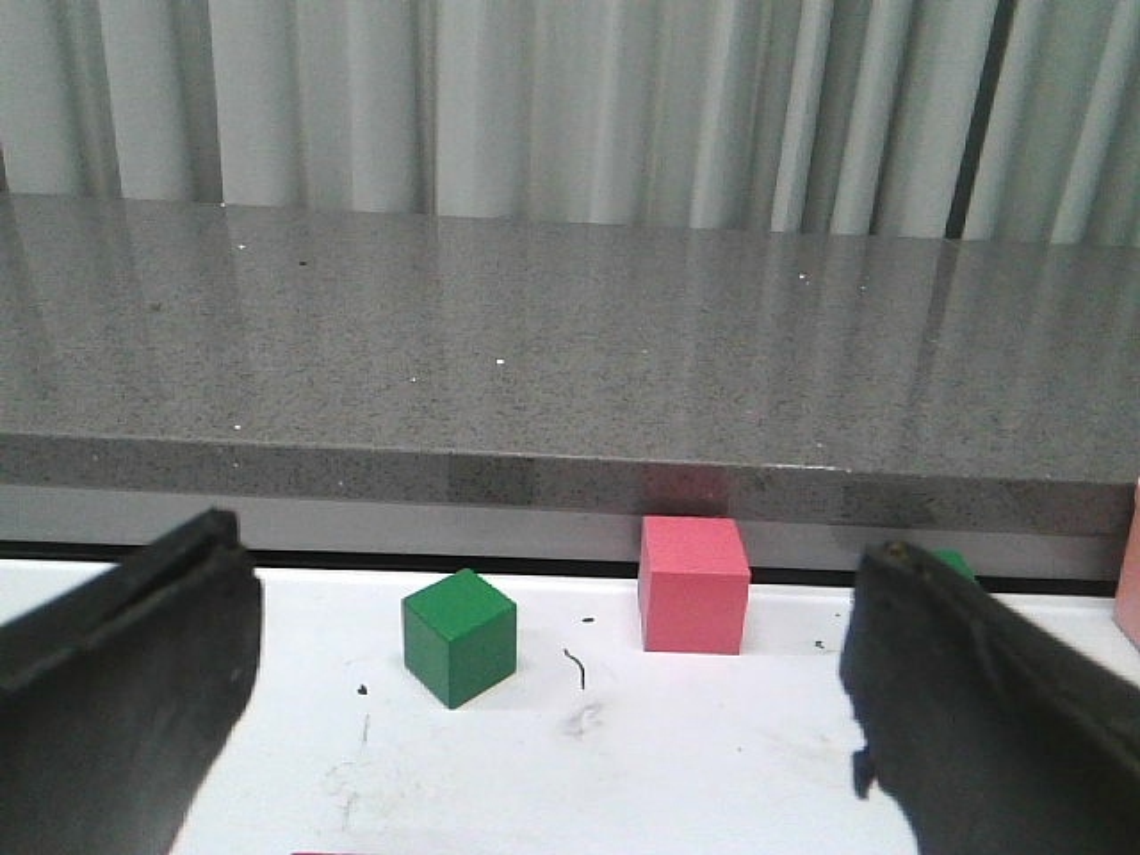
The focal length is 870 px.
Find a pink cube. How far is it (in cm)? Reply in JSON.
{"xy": [695, 574], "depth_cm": 51.1}
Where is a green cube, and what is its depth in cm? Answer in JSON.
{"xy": [460, 624], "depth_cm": 47.9}
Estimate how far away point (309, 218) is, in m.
1.07
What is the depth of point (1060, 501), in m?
0.57
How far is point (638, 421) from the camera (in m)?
0.61
